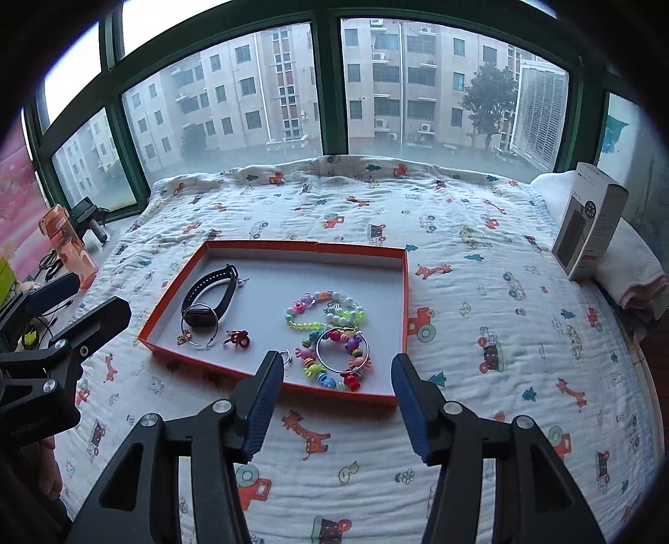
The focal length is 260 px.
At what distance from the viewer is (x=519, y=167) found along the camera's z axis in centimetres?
47.8

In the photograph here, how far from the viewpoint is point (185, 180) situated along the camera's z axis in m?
0.550

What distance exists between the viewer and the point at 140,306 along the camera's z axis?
1.052 feet

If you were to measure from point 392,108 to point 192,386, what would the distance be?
0.604m

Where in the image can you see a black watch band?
[209,289]

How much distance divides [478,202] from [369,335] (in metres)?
0.376

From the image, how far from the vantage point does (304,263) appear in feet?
1.157

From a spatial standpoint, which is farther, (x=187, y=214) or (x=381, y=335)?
(x=187, y=214)

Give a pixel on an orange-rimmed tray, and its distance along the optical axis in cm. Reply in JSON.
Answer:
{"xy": [404, 293], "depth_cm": 27.6}

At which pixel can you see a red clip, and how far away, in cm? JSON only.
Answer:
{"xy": [237, 338], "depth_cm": 25.8}

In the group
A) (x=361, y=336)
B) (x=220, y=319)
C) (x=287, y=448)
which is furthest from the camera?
(x=220, y=319)

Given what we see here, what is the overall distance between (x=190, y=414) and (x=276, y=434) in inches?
3.79

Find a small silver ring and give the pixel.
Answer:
[285, 356]

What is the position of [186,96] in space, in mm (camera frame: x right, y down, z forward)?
(-374, -481, 422)

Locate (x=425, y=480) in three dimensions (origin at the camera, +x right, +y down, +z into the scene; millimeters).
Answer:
(74, 156, 159)

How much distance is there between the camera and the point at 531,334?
0.239 meters

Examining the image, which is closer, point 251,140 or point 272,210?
point 272,210

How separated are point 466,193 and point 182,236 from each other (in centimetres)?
58.6

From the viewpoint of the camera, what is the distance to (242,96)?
44.1cm

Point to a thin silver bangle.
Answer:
(200, 333)

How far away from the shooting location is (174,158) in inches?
21.63

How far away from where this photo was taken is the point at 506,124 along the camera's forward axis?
0.412 meters

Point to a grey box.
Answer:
(590, 234)
